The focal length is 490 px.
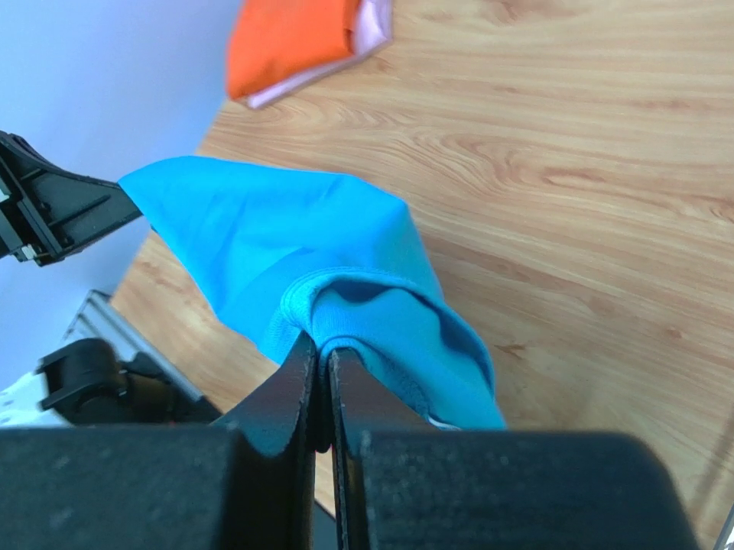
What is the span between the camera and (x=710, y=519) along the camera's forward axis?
317 mm

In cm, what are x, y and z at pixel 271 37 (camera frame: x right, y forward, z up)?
(-13.1, 65.6, 32.2)

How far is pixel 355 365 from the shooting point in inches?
4.25

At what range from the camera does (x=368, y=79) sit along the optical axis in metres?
0.622

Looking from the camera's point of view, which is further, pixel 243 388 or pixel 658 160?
pixel 243 388

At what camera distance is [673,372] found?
354mm

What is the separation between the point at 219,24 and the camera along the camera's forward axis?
78.9cm

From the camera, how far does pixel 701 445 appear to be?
332 mm

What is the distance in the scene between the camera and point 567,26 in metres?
0.500

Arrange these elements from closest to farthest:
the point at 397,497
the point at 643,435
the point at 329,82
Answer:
the point at 397,497
the point at 643,435
the point at 329,82

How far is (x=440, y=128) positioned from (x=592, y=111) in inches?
5.79

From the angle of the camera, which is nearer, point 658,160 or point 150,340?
point 658,160

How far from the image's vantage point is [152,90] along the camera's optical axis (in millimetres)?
738

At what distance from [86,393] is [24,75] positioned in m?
0.445

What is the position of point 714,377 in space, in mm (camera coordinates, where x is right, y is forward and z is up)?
(228, 341, -68)

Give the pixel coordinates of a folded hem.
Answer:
(363, 304)

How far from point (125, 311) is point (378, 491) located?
779mm

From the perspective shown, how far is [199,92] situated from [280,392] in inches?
32.22
